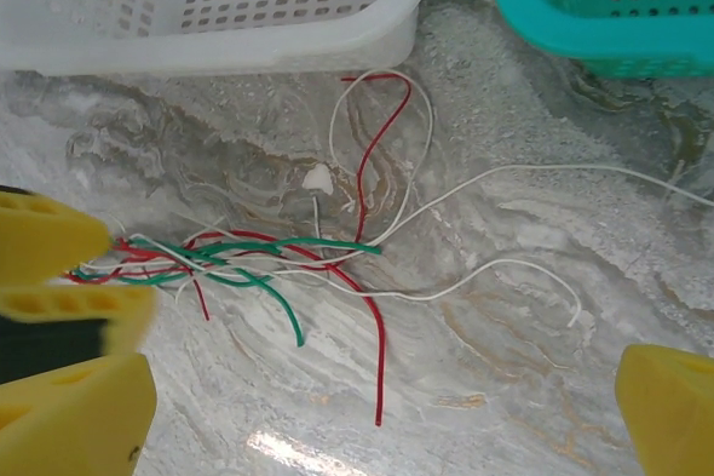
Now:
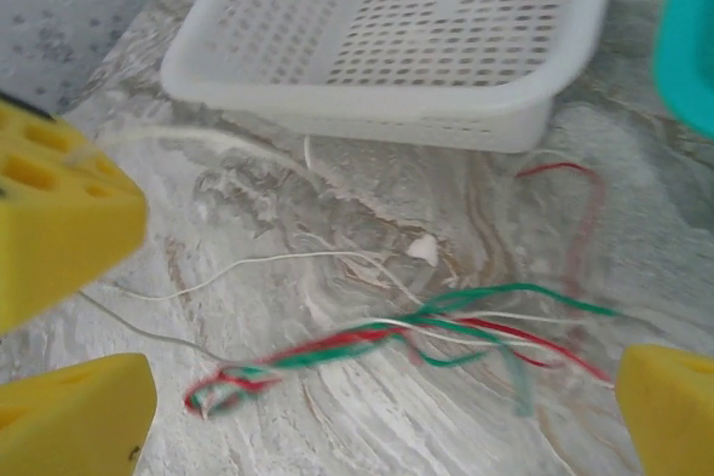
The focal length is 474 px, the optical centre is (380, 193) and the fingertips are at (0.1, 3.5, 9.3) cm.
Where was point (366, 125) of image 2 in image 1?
[231, 64]
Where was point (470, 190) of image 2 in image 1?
[352, 112]
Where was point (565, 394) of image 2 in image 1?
[463, 288]
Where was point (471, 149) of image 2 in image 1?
[346, 70]
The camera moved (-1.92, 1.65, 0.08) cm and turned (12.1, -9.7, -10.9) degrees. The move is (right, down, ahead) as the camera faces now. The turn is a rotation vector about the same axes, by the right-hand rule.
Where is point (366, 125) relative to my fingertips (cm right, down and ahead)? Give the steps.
In image 1: (231, 64)
Lens distortion: small
Without the rotation = (231, 64) rotated by (-12.1, 9.7, 10.9) degrees = (335, 153)
Disparity in x = 335 − 366 = -31 px
Pixels from centre = 335 − 380 = -45 px
Depth = (focal length × move right − pixels from centre × move ahead) / disparity = (474 × (-1.92) − (-45) × 0.08) / (-31) = (-910.08 − (-3.6)) / (-31) = -906.48 / (-31) = 29.2 cm
Right of the camera = (x − centre x) × depth / focal length = (366 − 380) × 29.2 / 474 = -0.9 cm
Down from the camera = (y − centre y) × depth / focal length = (125 − 193) × 29.2 / 474 = -4.2 cm
From the fingertips = (right, down, depth) − fingertips = (-0.9, -4.2, 29.2) − (0.1, 3.5, 9.3) = (-1.0, -7.7, 19.9) cm
Would the fingertips close on that exact spot? no
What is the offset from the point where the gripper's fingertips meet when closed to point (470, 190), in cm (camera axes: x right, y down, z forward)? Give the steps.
In image 1: (352, 112)
Lens distortion: small
Without the rotation = (352, 112) rotated by (-12.1, 9.7, 10.9) degrees = (438, 216)
Disparity in x = 438 − 470 = -32 px
Pixels from centre = 438 − 380 = 58 px
Depth = (focal length × move right − pixels from centre × move ahead) / disparity = (474 × (-1.92) − 58 × 0.08) / (-32) = (-910.08 − 4.64) / (-32) = -914.72 / (-32) = 28.6 cm
Right of the camera = (x − centre x) × depth / focal length = (470 − 380) × 28.6 / 474 = 5.4 cm
Down from the camera = (y − centre y) × depth / focal length = (190 − 193) × 28.6 / 474 = -0.2 cm
From the fingertips = (right, down, depth) − fingertips = (5.4, -0.2, 28.6) − (0.1, 3.5, 9.3) = (5.3, -3.7, 19.3) cm
Would the fingertips close on that exact spot? no
